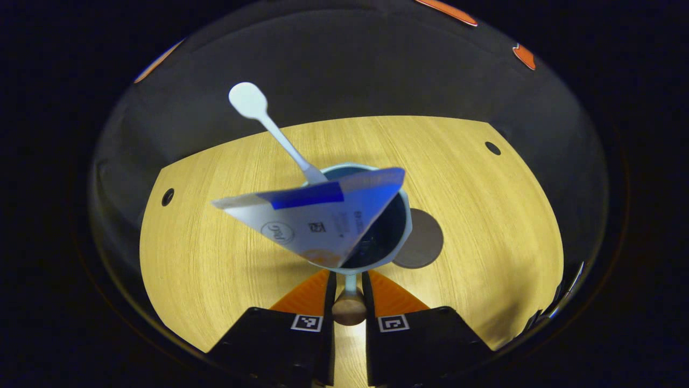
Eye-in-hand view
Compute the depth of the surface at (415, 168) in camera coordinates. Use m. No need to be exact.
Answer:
Approximately 0.31 m.
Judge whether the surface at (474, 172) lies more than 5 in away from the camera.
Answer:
yes
